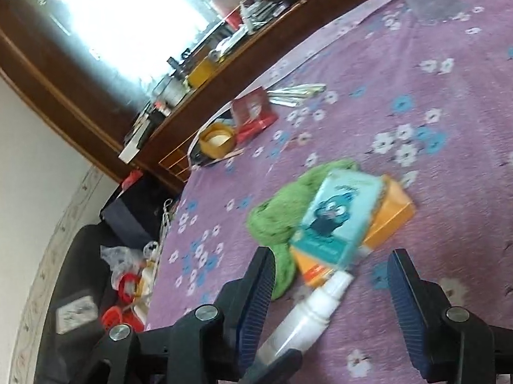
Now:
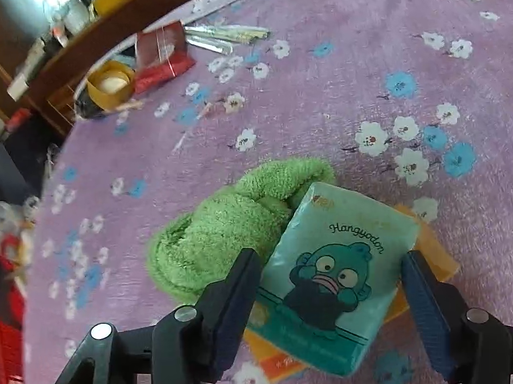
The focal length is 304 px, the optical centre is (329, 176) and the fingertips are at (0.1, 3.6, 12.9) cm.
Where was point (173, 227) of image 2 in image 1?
[262, 205]
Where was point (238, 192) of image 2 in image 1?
[298, 182]
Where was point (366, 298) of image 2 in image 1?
[348, 219]
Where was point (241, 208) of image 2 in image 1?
[298, 188]
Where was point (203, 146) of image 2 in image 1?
[285, 169]
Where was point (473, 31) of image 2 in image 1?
[458, 48]
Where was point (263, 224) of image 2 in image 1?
[310, 195]
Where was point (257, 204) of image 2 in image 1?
[308, 186]
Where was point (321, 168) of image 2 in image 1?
[348, 164]
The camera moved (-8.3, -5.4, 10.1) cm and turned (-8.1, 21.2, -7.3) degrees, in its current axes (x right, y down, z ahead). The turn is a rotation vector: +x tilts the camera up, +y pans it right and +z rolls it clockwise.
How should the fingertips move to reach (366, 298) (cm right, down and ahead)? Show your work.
Same point in image 1: (348, 219)
Lens distortion: small
Without the rotation = (348, 219) rotated by (8.1, -21.2, 7.3) degrees = (230, 171)
Shift in x = 230 − 366 = -136 px
Pixels from centre = 230 − 329 = -99 px
Depth = (focal length × move right − pixels from centre × move ahead) / shift = (304 × (-8.3) − (-99) × 10.1) / (-136) = (-2523.2 − (-999.9)) / (-136) = -1523.3 / (-136) = 11.2 cm
Right of the camera ≈ 1.4 cm
Down from the camera ≈ 4.8 cm
Offset = (right, down, depth) − fingertips = (1.4, 4.8, 11.2) − (0.1, 3.6, 12.9) = (1.3, 1.2, -1.7) cm
Between the fingers? yes
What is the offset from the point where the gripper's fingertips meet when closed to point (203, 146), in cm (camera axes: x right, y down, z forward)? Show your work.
Same point in image 1: (285, 169)
Lens distortion: too large to triangulate
Depth by eye ≈ 24.4 cm
Right of the camera ≈ -10.8 cm
Down from the camera ≈ -2.5 cm
Offset = (right, down, depth) − fingertips = (-10.8, -2.5, 24.4) − (0.1, 3.6, 12.9) = (-10.9, -6.1, 11.5) cm
Between the fingers? no
